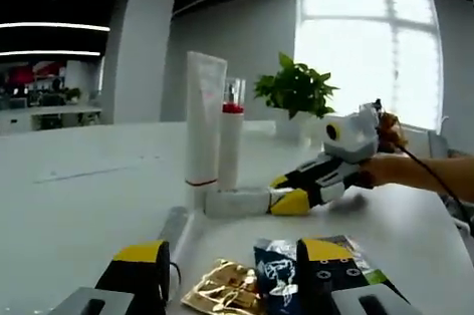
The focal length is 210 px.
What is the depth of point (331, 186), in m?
0.242
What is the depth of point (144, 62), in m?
2.541
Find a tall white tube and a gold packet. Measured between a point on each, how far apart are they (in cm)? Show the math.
Tall white tube: pixel (205, 69), depth ≈ 22.5 cm
Gold packet: pixel (225, 295), depth ≈ 12.2 cm
Difference in the image plane ≈ 19.1 cm
Depth difference = 22.5 - 12.2 = 10.3 cm
Distance = sqrt(difference in the image plane^2 + depth difference^2) = sqrt(19.1^2 + 10.3^2) = 21.7 cm
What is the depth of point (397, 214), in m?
0.247
